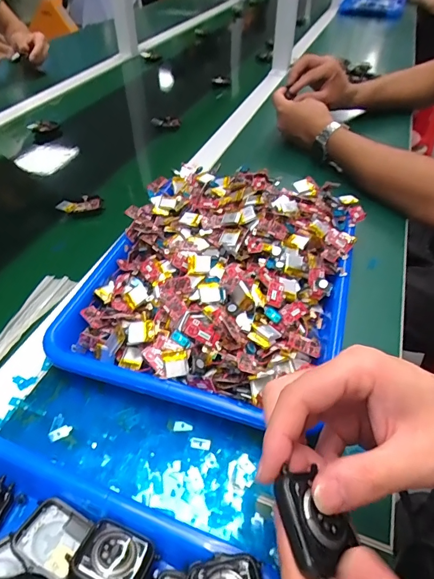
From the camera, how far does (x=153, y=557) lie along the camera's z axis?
237 mm

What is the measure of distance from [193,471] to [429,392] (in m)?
0.177

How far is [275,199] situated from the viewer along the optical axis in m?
0.450

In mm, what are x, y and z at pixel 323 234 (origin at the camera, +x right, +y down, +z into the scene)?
(115, -59, 423)

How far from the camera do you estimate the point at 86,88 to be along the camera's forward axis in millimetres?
1193

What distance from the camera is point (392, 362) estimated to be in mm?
212

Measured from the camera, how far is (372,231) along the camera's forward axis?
566 millimetres

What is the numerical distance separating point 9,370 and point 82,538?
6.43 inches

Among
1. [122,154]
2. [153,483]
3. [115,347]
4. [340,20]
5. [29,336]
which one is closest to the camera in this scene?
[153,483]

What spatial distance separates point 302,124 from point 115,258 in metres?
0.397

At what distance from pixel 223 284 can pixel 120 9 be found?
3.288 ft

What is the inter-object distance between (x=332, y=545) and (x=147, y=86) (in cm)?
125.9

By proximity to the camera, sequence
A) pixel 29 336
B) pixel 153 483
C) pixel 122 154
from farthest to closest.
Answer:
pixel 122 154, pixel 29 336, pixel 153 483

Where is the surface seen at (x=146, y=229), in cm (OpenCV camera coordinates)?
(-8.0, -6.9, 45.1)

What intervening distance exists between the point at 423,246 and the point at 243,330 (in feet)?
1.901

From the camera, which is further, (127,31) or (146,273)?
(127,31)

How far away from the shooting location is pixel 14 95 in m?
1.013

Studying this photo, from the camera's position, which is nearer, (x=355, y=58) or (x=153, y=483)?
(x=153, y=483)

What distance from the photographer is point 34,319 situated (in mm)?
394

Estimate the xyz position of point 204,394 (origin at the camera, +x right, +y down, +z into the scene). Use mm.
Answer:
(-10, 81, 305)

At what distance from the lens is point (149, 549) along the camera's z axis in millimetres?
241

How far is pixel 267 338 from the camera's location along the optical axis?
333 millimetres

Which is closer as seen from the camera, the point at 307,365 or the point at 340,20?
the point at 307,365
